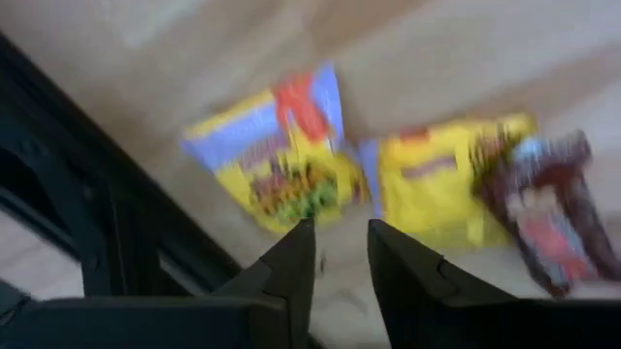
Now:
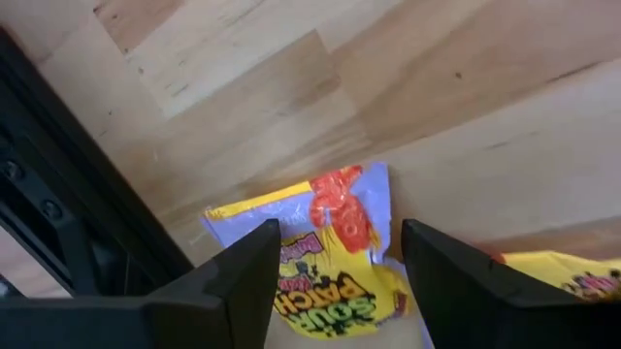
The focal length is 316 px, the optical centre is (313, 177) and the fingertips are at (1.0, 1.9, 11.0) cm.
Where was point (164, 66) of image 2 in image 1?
out of view
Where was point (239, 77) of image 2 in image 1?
[191, 4]
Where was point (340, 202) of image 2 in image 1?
[299, 104]
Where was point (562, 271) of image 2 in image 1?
[468, 138]
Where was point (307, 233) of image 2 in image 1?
[276, 135]
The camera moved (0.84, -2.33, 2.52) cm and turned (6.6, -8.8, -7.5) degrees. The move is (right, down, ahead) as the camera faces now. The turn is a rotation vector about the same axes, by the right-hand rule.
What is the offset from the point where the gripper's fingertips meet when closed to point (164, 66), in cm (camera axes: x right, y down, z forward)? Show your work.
In image 1: out of view, so can't triangulate
Estimated depth ≈ 11.3 cm
Right of the camera = (x - centre x) * depth / focal length = (164 - 313) * 11.3 / 316 = -5.3 cm
Down from the camera = (y - centre y) * depth / focal length = (66 - 177) * 11.3 / 316 = -4.0 cm
Offset = (right, down, depth) - fingertips = (-5.3, -4.0, 11.3) - (1.0, 1.9, 11.0) = (-6.3, -5.9, 0.3) cm
Would closing now pinch that exact spot? no
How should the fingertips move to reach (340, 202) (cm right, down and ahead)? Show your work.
In image 1: (299, 104)
Lens distortion: small
Without the rotation = (299, 104) rotated by (-6.6, 8.8, 7.5) degrees = (355, 143)
Parallax in y = 143 - 202 = -59 px
Pixels from centre = 143 - 177 = -34 px
Depth = (focal length * move down - pixels from centre * move ahead) / parallax = (316 * (-2.33) - (-34) * 2.52) / (-59) = (-736.28 - (-85.68)) / (-59) = -650.6 / (-59) = 11.0 cm
Right of the camera = (x - centre x) * depth / focal length = (340 - 313) * 11.0 / 316 = 0.9 cm
Down from the camera = (y - centre y) * depth / focal length = (202 - 177) * 11.0 / 316 = 0.9 cm
Offset = (right, down, depth) - fingertips = (0.9, 0.9, 11.0) - (1.0, 1.9, 11.0) = (-0.1, -1.0, 0.0) cm
Would closing now pinch that exact spot? yes
